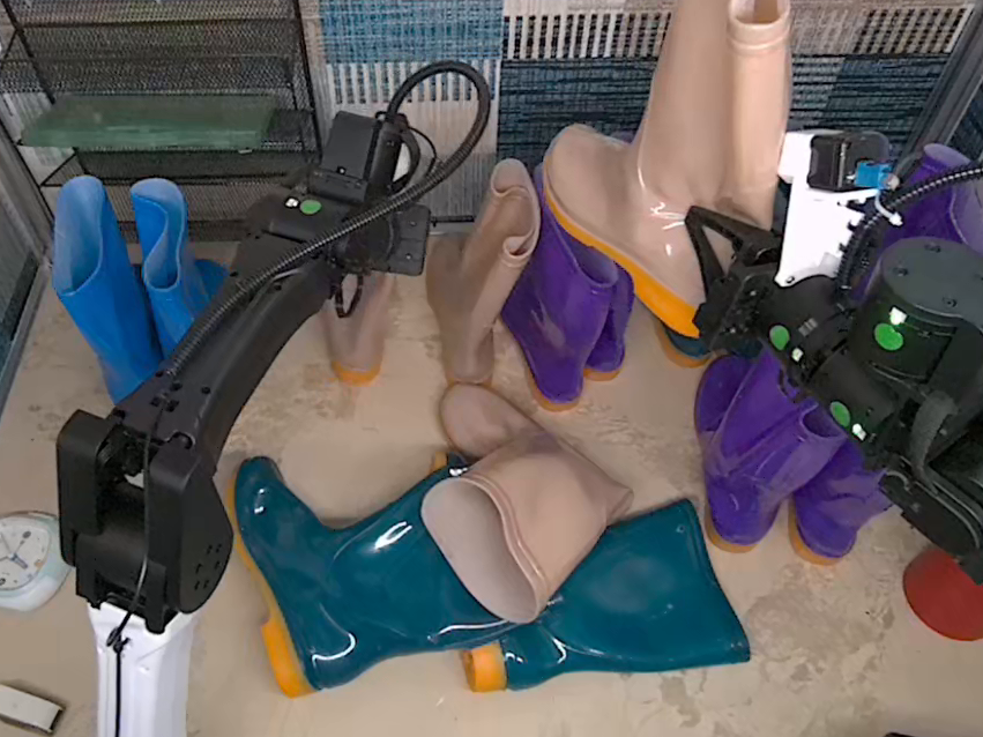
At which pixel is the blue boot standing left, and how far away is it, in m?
(92, 272), 0.826 m
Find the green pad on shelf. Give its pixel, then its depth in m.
(66, 121), 0.997 m
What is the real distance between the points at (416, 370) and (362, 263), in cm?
41.2
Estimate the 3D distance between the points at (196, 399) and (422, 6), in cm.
63.5
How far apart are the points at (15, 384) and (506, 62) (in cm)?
71.9
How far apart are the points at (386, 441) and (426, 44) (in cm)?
47.7
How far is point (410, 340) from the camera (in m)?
1.113
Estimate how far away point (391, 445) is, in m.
1.011
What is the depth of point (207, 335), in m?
0.570
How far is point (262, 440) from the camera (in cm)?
102.5
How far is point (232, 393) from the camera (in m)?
0.572
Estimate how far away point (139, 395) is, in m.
0.551
